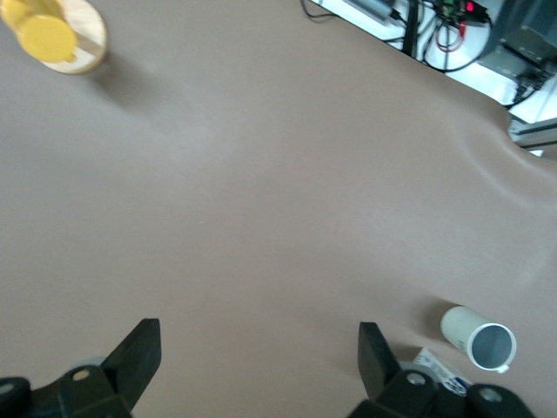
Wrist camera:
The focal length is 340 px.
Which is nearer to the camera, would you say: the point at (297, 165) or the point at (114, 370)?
The point at (114, 370)
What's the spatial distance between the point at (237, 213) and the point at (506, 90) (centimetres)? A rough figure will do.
About 57 cm
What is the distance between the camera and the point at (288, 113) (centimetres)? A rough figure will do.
About 62 cm
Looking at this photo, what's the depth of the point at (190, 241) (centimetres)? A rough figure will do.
About 63 cm
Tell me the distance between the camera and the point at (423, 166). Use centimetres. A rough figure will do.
About 64 cm
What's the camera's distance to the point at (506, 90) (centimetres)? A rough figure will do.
About 64 cm
